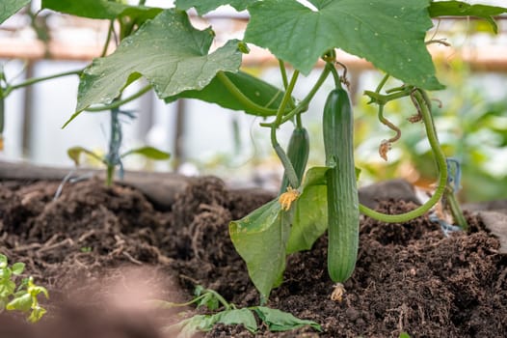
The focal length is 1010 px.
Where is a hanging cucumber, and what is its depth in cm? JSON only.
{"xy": [340, 184], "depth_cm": 108.8}
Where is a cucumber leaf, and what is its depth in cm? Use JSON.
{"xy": [158, 61], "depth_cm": 103.1}
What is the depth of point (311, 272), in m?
1.20
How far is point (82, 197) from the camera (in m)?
1.45
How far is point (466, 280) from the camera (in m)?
1.12
